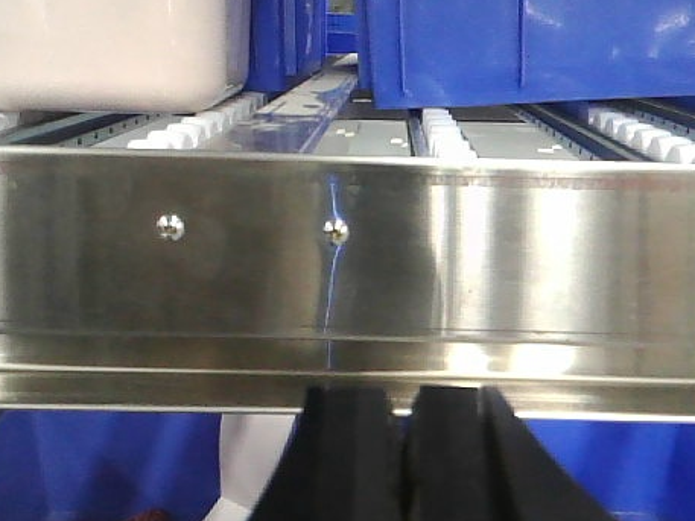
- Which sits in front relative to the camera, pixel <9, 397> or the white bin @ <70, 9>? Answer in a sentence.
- Pixel <9, 397> is the nearer one.
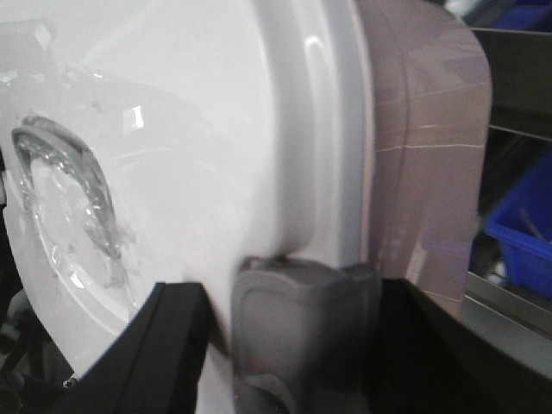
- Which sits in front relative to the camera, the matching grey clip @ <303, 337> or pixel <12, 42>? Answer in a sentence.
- The matching grey clip @ <303, 337> is the nearer one.
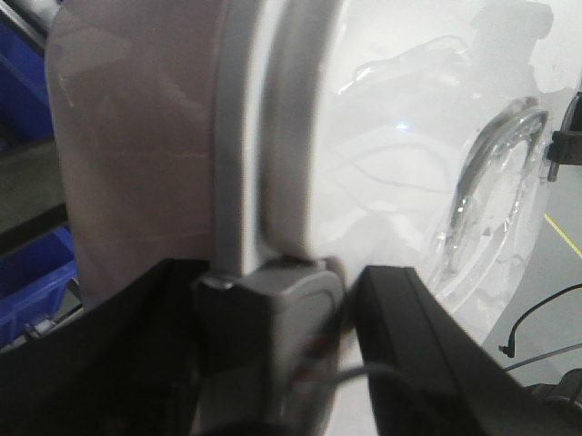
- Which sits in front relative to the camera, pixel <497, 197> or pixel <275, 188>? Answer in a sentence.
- Pixel <275, 188> is the nearer one.
